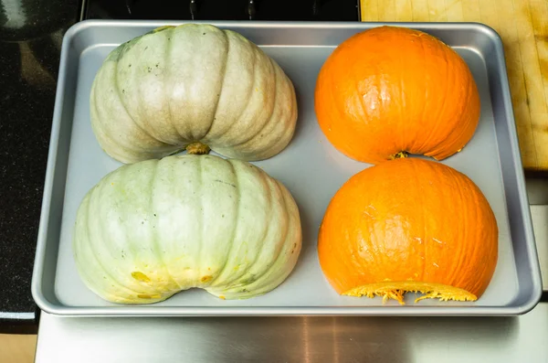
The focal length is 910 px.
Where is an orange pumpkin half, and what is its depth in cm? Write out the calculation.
Position in the image: (409, 233)
Endpoints: (320, 231), (497, 235)
Size in the image = sqrt((497 - 320)**2 + (235 - 231)**2) = 177 px
Physical size ~ 15.5 cm
Depth = focal length * physical size / size in the image = 910 * 15.5 / 177 = 79.7 cm
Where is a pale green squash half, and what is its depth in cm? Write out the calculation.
Position in the image: (186, 229)
Endpoints: (73, 239), (300, 224)
Size in the image = sqrt((300 - 73)**2 + (239 - 224)**2) = 227 px
Physical size ~ 19.4 cm
Depth = focal length * physical size / size in the image = 910 * 19.4 / 227 = 77.8 cm
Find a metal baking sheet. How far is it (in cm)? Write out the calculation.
Position in the image: (295, 174)
Endpoints: (47, 174), (521, 177)
Size in the image = sqrt((521 - 47)**2 + (177 - 174)**2) = 474 px
Physical size ~ 47.3 cm
Depth = focal length * physical size / size in the image = 910 * 47.3 / 474 = 90.8 cm
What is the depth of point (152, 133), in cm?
83.6
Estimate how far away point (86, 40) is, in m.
0.964
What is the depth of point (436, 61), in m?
0.847
